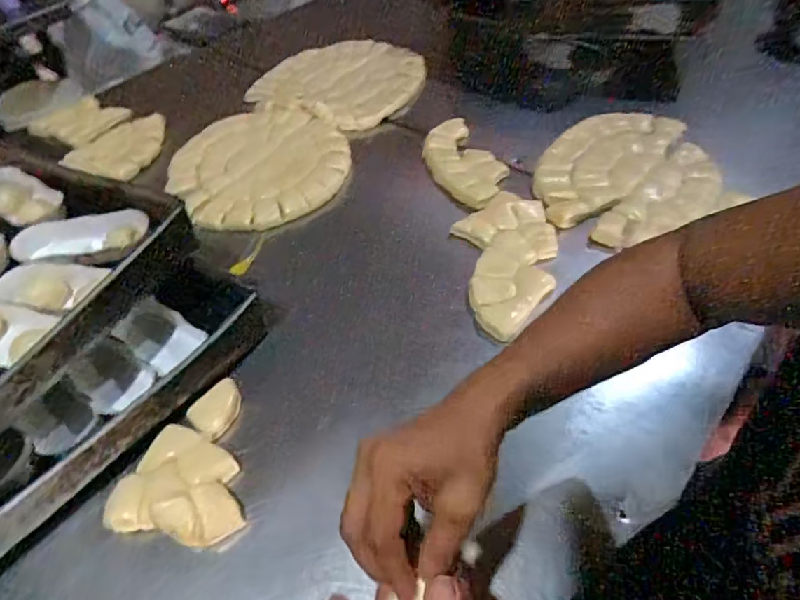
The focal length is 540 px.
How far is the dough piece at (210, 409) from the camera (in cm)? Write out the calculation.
Endpoints: (194, 428), (237, 385)
Actual size ≈ 6.5 cm
Apparent size = √((237 - 194)² + (428 - 385)²) = 61 px
Distance = focal length × actual size / apparent size = 540 × 6.5 / 61 = 57.5 cm
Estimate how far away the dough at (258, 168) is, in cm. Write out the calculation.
Endpoints: (165, 192), (343, 133)
Actual size ≈ 30.0 cm
Apparent size = √((343 - 165)² + (192 - 133)²) = 188 px
Distance = focal length × actual size / apparent size = 540 × 30.0 / 188 = 86.2 cm
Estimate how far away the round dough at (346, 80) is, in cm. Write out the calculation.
Endpoints: (244, 99), (425, 64)
Actual size ≈ 37.5 cm
Apparent size = √((425 - 244)² + (99 - 64)²) = 184 px
Distance = focal length × actual size / apparent size = 540 × 37.5 / 184 = 110.1 cm
